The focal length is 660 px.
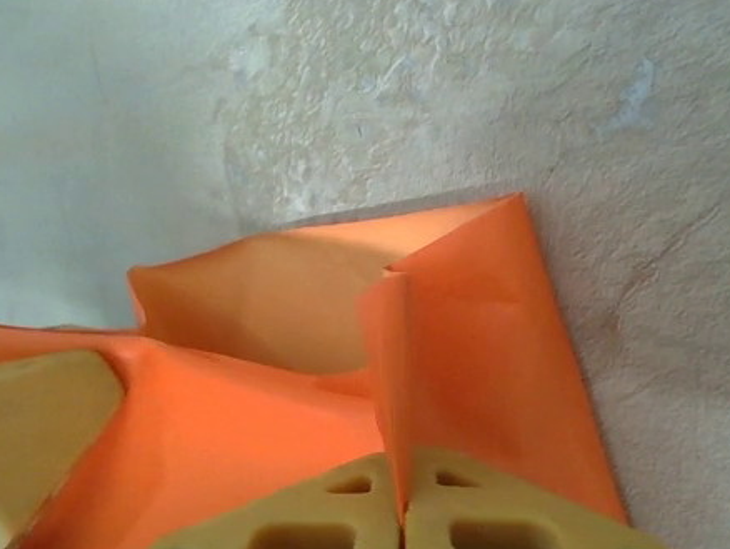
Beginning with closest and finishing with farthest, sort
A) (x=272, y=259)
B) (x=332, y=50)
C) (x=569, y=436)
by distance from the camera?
(x=569, y=436) → (x=332, y=50) → (x=272, y=259)

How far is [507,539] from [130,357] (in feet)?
0.35

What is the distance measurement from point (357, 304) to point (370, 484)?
0.204ft

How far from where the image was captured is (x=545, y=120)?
0.338ft

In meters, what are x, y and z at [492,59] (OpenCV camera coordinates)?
(0.021, -0.036, 0.107)

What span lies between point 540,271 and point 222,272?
0.09 meters

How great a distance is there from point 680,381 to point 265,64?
0.11 m

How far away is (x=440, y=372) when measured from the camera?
106mm

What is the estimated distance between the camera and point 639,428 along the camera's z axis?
0.11 meters

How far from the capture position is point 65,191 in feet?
0.84

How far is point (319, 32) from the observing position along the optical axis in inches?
5.30

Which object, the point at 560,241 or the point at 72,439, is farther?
the point at 72,439

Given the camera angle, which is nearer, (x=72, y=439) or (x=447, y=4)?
(x=447, y=4)

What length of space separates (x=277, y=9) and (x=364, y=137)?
0.04 meters

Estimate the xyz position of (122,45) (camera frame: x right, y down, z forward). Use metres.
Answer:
(-0.072, -0.068, 0.195)

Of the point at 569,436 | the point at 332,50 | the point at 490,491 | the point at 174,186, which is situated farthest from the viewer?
the point at 174,186

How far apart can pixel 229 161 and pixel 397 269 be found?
0.264 feet

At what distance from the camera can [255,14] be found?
0.484ft

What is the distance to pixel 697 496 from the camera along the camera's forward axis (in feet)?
0.34

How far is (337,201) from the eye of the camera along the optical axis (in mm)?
145

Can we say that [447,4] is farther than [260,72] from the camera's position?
No

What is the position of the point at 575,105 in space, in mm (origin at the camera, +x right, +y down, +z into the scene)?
(33, -26, 99)

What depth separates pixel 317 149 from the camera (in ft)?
0.48
